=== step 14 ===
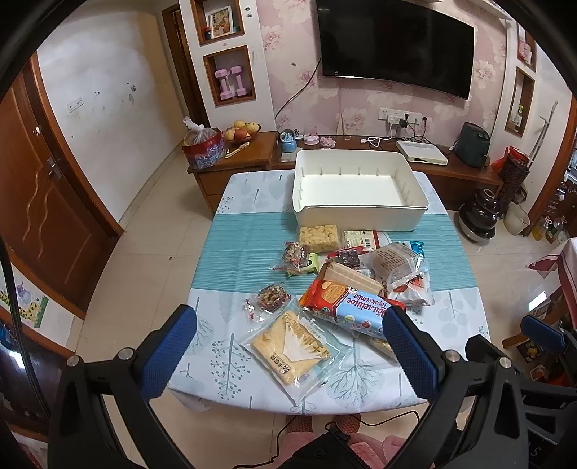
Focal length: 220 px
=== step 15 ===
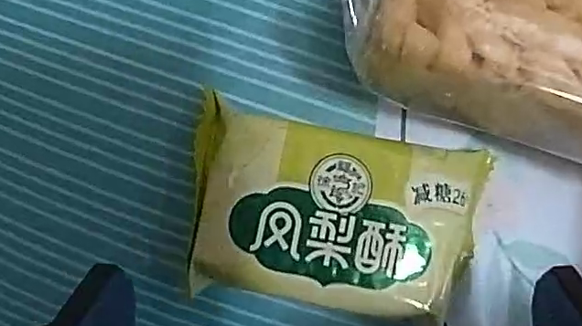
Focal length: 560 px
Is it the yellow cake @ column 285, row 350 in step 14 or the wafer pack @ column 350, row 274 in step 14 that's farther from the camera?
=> The wafer pack, by depth.
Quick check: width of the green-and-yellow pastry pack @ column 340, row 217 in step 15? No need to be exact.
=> I'd estimate 4 centimetres.
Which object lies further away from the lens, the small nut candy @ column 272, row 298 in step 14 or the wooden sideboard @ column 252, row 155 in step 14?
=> It's the wooden sideboard.
